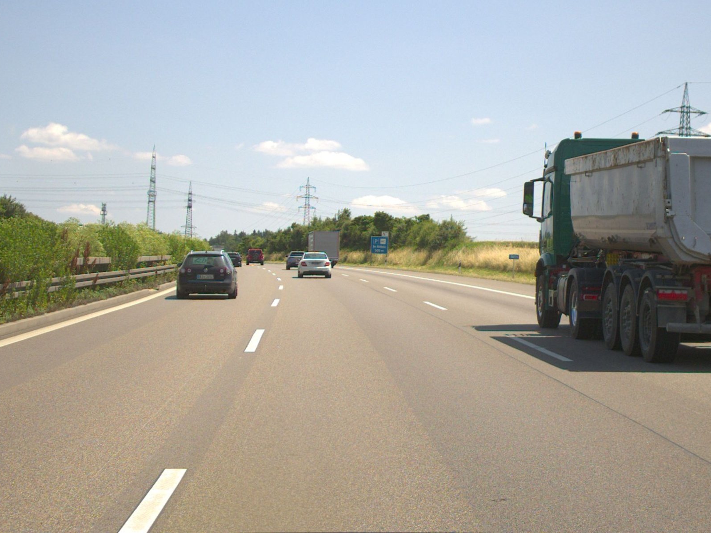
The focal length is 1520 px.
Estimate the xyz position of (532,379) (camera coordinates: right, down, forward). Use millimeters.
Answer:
(2042, 1300, 17585)

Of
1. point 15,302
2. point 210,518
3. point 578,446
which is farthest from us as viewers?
point 15,302

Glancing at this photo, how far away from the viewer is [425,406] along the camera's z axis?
1453 centimetres

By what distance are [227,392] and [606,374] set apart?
201 inches

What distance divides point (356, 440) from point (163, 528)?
392 centimetres

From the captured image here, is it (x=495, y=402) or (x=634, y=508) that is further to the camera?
(x=495, y=402)

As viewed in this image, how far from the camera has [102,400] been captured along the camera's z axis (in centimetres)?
1481

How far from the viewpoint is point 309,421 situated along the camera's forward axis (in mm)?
13232

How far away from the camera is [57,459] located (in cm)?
1084

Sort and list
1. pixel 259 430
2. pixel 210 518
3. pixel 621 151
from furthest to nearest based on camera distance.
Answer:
pixel 621 151
pixel 259 430
pixel 210 518

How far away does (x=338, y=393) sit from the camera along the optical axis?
1578cm

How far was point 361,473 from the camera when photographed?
33.6ft

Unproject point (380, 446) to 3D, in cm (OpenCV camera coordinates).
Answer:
(19, 137, 1165)

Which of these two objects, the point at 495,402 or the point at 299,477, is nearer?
the point at 299,477

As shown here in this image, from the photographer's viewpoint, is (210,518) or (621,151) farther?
(621,151)

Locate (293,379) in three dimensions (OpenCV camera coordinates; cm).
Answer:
(-70, 128, 1724)

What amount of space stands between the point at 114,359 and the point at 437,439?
8.98 metres

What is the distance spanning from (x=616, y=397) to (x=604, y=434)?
3.28 m

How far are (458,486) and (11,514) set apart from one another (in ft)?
9.30

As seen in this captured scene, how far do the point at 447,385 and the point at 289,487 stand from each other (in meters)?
7.33

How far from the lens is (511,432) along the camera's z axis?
12.3 m

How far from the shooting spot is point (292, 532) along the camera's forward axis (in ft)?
26.5

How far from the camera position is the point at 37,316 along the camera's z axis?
2794cm
